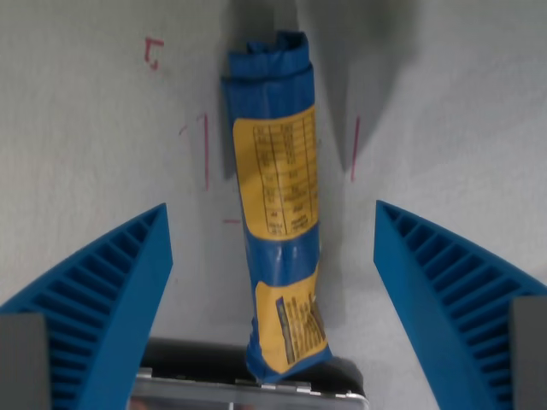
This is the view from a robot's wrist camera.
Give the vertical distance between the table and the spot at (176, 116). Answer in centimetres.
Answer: 0.0
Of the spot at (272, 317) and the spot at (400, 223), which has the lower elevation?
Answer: spot at (272, 317)
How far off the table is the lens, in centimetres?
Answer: 21.3
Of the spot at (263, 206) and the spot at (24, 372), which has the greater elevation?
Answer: spot at (24, 372)
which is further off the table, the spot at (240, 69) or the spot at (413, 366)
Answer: spot at (240, 69)
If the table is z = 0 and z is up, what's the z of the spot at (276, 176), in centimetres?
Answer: 3.5
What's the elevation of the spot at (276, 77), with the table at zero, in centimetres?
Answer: 3.6
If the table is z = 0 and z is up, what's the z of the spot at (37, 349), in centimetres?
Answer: 14.0
